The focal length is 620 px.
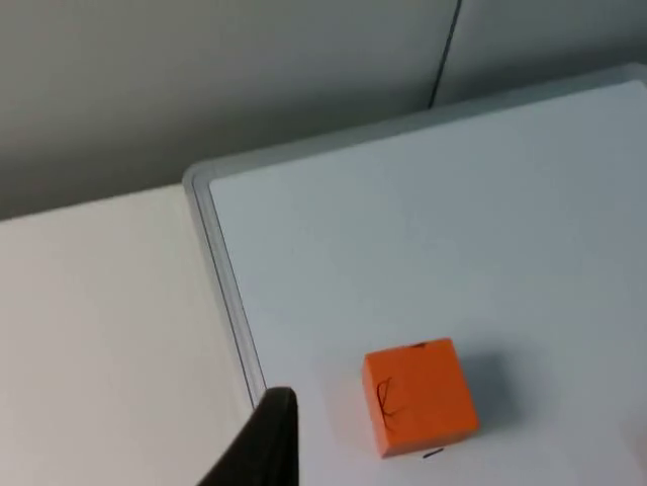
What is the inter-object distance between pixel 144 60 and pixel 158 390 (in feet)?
0.713

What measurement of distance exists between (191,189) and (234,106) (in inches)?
2.97

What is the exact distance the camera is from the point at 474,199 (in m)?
0.459

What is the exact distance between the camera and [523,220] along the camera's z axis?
1.479ft

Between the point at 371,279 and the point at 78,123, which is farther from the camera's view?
the point at 78,123

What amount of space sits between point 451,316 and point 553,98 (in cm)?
22.0

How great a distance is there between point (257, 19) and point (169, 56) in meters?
0.064

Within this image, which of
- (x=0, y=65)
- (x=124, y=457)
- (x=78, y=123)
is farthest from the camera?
(x=78, y=123)

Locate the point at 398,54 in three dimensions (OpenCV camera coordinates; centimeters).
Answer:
(5.5, -15.3, 47.5)

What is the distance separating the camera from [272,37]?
42.9 centimetres

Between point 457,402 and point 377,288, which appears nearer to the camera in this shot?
point 457,402

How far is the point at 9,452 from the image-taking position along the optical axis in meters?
0.365

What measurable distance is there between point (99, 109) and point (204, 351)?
0.631 feet

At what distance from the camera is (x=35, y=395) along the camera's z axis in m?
0.383

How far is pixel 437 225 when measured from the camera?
0.446 meters

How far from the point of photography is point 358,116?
528mm

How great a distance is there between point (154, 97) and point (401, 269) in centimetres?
21.7

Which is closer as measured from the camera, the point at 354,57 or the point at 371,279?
the point at 371,279

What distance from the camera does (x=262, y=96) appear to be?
0.478 m

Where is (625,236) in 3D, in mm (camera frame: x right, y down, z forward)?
(213, -13, 447)

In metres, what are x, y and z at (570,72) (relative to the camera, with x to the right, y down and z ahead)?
(0.214, -0.160, 0.550)

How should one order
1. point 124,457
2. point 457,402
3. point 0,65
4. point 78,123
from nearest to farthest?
point 457,402 → point 124,457 → point 0,65 → point 78,123

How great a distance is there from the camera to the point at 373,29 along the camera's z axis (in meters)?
0.447
